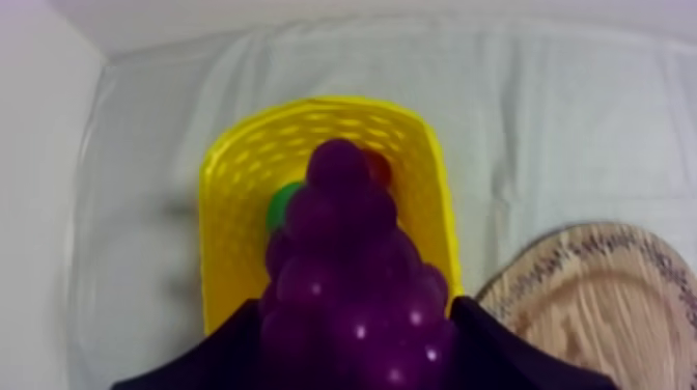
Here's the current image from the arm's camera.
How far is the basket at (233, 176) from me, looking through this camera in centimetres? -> 34.6 centimeters
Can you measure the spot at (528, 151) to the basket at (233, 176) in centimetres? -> 30.9 centimeters
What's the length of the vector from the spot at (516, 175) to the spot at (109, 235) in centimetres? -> 48.1 centimeters
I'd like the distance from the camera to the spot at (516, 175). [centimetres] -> 40.6 centimeters
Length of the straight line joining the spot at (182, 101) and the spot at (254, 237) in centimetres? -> 22.4 centimeters
